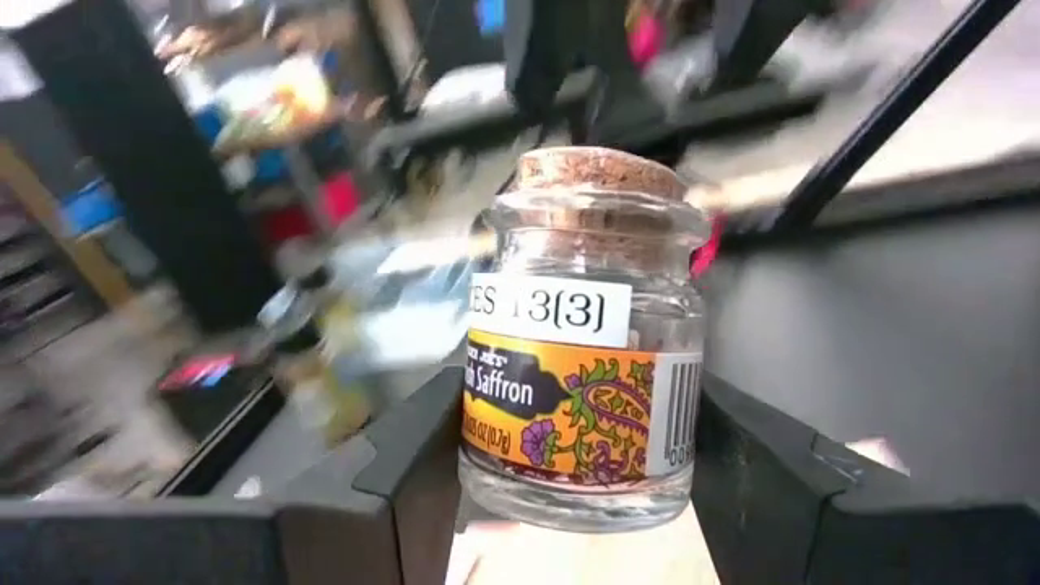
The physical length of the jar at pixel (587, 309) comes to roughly 0.06 m.
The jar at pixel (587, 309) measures 0.04 m across.
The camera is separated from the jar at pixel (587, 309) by 0.08 m.
